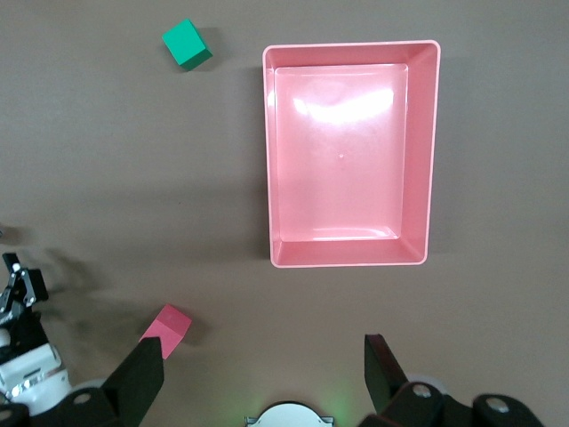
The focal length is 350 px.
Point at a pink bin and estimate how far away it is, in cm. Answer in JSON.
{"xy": [423, 159], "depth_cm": 51.8}
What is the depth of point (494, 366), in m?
0.686
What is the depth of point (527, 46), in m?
0.544
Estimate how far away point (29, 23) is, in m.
0.548
